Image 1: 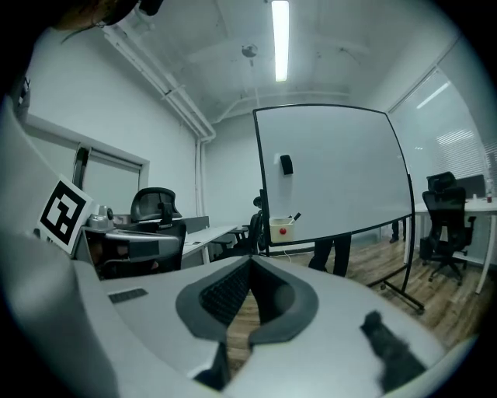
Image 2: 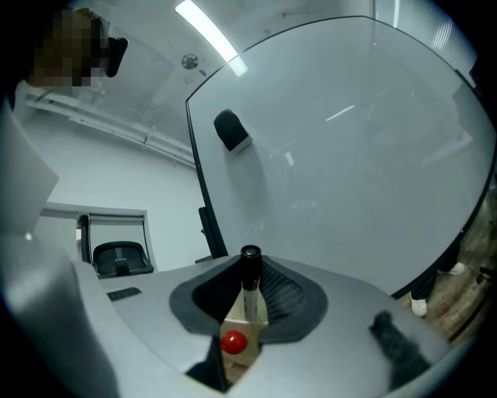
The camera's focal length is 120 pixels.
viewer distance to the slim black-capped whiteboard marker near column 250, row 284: 10 cm
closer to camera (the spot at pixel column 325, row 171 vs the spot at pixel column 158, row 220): the spot at pixel column 325, row 171
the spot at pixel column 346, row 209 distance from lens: 14 cm
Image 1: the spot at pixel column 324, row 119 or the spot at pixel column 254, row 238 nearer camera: the spot at pixel column 324, row 119
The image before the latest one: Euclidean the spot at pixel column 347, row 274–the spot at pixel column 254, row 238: 144 cm
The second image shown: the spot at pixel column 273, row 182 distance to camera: 20 cm
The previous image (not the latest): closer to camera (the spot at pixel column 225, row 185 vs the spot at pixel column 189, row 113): the spot at pixel column 189, row 113
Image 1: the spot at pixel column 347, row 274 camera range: 120 cm
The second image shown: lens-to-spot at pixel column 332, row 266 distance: 14 cm
